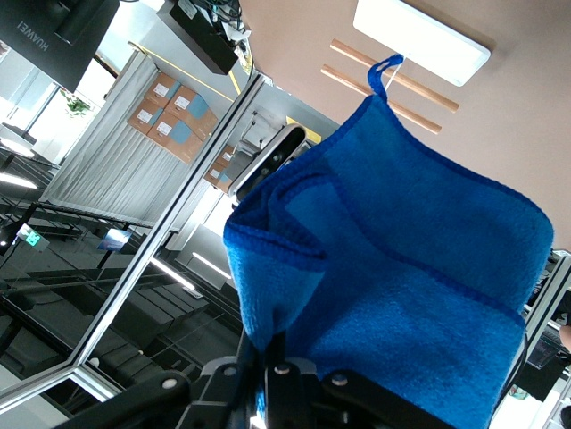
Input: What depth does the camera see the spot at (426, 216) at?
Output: 19.2 cm
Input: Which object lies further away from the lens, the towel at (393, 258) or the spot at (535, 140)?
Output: The spot at (535, 140)
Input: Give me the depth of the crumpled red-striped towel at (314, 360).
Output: No crumpled red-striped towel in view
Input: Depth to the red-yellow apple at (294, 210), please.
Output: Not found
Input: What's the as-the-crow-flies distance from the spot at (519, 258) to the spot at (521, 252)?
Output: 0.4 cm
